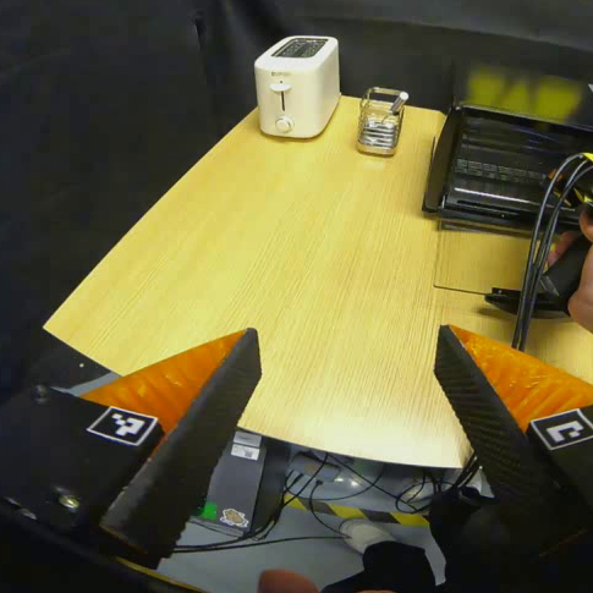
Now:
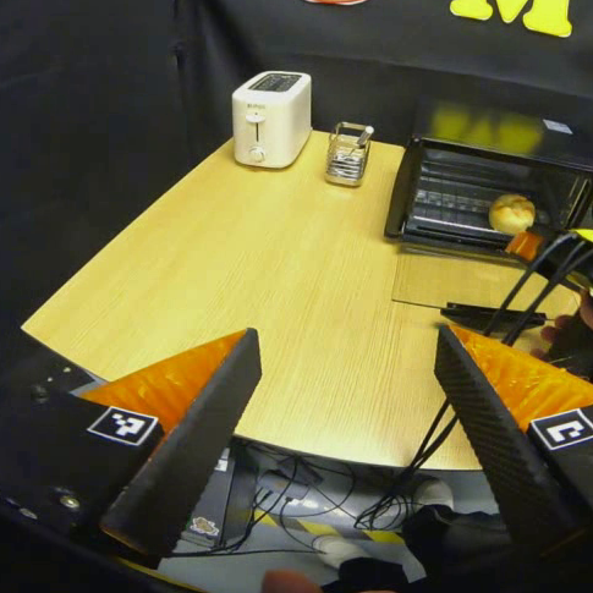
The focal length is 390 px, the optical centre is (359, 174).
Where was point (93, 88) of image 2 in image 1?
[109, 66]
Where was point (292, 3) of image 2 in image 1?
out of view
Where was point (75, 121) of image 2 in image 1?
[92, 101]
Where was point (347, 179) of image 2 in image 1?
[381, 147]
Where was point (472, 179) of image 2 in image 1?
[514, 146]
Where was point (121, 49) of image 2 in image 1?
[136, 24]
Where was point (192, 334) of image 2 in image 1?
[222, 325]
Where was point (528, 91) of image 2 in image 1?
[568, 53]
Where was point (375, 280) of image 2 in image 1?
[414, 260]
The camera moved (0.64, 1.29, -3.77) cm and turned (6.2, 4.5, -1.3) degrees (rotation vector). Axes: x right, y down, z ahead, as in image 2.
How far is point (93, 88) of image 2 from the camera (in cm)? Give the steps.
In image 1: (109, 66)
Lens distortion: too large to triangulate
Depth ≈ 67.5 cm
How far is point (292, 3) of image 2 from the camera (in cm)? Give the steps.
In image 1: out of view, so can't triangulate
Depth ≈ 83.1 cm
